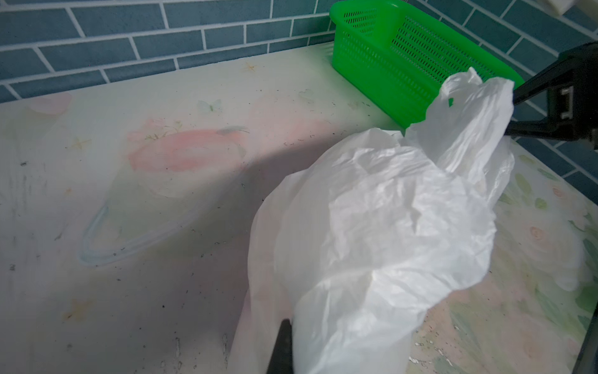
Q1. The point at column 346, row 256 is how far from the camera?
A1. Around 7.2cm

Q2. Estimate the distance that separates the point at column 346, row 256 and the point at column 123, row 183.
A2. Around 33.0cm

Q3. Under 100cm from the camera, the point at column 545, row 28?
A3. Yes

